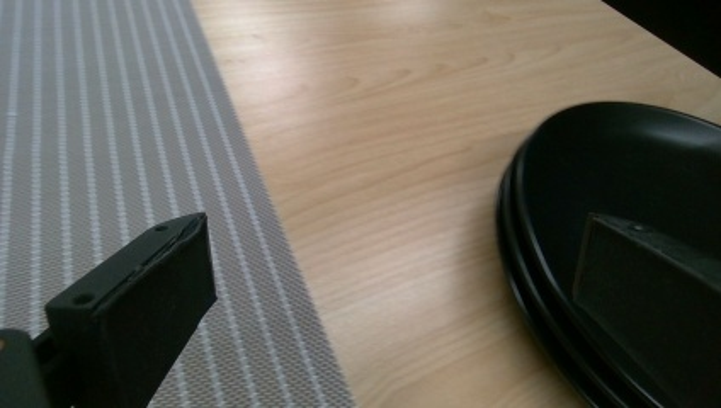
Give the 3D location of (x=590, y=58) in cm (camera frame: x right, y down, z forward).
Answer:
(23.5, -14.9, 37.3)

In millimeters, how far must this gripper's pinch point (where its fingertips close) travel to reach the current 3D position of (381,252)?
94

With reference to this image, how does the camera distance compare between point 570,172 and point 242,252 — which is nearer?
point 242,252

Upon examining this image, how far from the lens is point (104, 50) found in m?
0.273

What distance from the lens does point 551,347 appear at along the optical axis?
156 millimetres

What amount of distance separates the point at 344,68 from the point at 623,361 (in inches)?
10.30

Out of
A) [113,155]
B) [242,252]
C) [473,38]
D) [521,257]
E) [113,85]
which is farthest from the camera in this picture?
[473,38]

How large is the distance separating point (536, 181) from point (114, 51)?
0.307m

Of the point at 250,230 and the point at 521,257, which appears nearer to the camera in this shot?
the point at 521,257

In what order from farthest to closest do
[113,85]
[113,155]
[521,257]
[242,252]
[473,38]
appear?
[473,38], [113,85], [113,155], [242,252], [521,257]

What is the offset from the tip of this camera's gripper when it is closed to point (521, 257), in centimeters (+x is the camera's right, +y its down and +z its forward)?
(6.4, 1.7, 5.6)

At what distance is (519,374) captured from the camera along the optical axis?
0.177 metres

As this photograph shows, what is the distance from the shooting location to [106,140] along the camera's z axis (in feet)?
0.734

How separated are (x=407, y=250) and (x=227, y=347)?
0.341ft

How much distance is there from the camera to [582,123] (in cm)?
23.2

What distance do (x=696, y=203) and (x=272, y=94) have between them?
289 millimetres

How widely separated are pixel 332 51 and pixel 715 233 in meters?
0.295

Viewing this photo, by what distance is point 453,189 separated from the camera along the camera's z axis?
241mm

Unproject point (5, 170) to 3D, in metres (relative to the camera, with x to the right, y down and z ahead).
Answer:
(-0.195, -0.018, 0.202)

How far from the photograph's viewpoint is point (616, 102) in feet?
0.777

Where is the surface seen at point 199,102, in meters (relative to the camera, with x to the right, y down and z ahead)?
(-0.111, -0.070, 0.254)

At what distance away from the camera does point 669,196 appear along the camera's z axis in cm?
23.0

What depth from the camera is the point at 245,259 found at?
191 millimetres

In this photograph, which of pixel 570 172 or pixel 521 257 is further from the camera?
pixel 570 172

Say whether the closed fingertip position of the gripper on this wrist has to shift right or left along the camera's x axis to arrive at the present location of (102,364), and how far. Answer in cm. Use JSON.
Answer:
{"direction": "left", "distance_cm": 5.0}

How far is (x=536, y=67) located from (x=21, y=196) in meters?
0.399

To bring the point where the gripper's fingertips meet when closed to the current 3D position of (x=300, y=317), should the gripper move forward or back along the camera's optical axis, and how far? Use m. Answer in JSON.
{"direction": "forward", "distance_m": 0.064}
